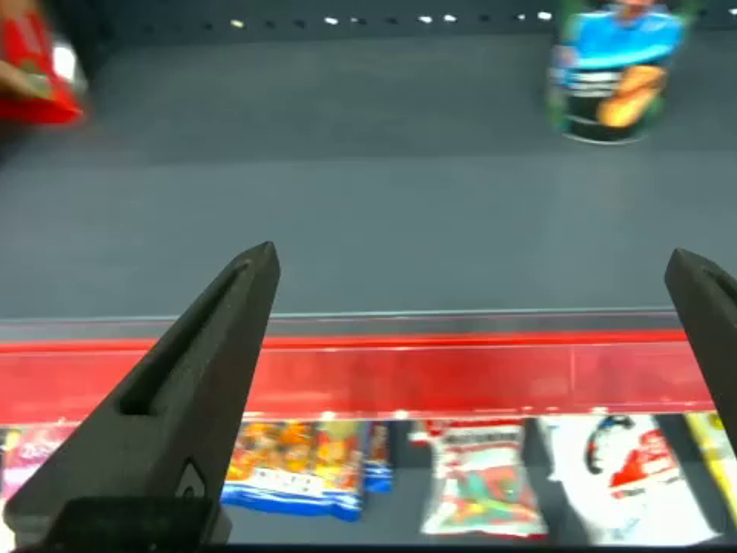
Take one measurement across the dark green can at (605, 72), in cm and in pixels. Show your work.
Actual size ≈ 5.5 cm
Endpoints: (550, 72), (665, 72)
Size in pixels = 665 - 550 = 115 px
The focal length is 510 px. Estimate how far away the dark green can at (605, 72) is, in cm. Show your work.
Distance from the camera = focal length · actual size / size in pixels = 510 · 5.5 / 115 = 24.4 cm
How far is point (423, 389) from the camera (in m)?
0.19
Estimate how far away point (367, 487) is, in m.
0.48
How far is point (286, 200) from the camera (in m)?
0.23
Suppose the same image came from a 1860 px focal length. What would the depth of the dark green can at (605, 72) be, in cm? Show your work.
Distance from the camera = focal length · actual size / size in pixels = 1860 · 5.5 / 115 = 89.0 cm
